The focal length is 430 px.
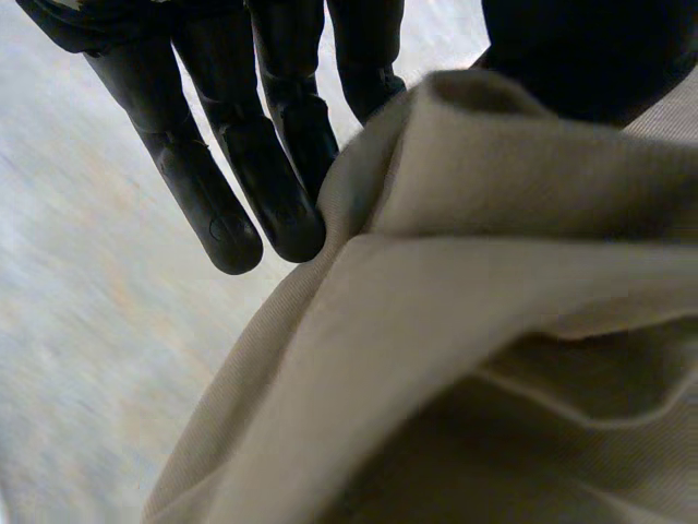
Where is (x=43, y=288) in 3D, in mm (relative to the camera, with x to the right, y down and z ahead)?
(-428, 32, 592)

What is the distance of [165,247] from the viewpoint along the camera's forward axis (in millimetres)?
631

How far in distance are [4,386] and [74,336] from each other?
10.1 cm

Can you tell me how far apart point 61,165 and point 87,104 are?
0.106 metres

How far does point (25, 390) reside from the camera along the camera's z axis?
0.563 m

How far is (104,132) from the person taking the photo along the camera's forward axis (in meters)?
0.651

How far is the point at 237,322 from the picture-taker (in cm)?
62.6

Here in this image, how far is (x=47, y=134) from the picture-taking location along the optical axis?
63.6 cm

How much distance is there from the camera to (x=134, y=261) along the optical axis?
0.620 metres

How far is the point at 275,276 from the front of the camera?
0.650m

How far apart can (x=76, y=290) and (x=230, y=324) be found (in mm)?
218

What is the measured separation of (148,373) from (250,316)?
158 mm

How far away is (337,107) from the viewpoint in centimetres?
72.7

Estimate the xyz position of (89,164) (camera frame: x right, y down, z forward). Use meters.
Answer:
(-0.391, -0.152, 0.638)

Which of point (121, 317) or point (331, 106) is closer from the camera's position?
point (121, 317)

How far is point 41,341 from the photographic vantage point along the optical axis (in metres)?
0.578

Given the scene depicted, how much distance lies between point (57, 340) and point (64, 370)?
4.3cm

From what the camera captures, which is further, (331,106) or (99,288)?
(331,106)

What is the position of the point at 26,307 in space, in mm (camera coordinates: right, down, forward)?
(-445, 57, 584)

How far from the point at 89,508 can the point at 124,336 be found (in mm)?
220

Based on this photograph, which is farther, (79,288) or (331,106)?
(331,106)
